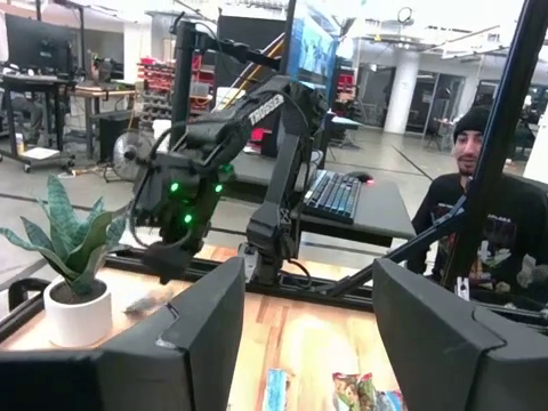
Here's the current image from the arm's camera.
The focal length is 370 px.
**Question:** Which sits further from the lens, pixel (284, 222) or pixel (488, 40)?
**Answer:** That would be pixel (488, 40).

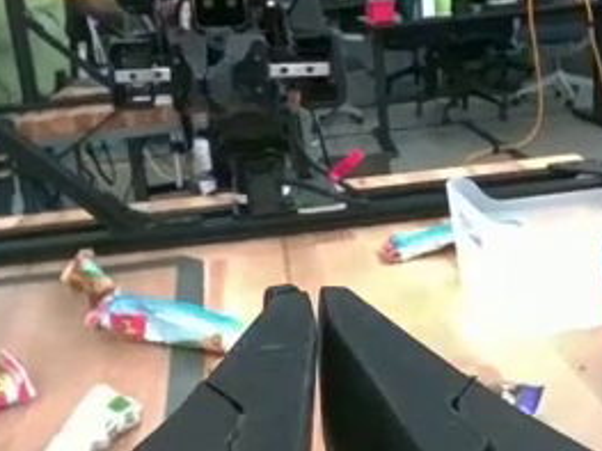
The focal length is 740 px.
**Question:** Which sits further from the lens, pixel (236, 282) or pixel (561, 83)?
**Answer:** That would be pixel (561, 83).

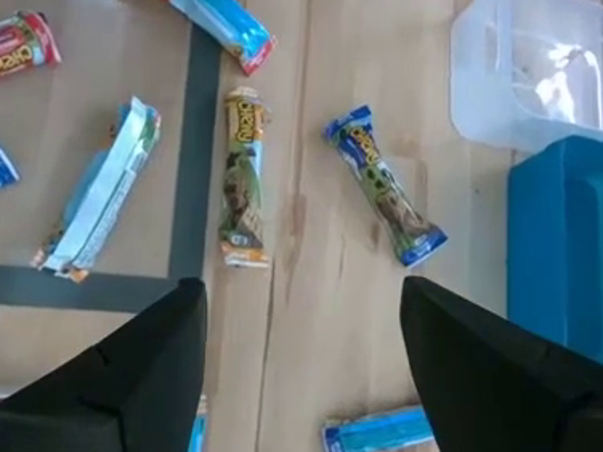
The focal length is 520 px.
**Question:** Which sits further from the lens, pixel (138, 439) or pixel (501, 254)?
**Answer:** That would be pixel (501, 254).

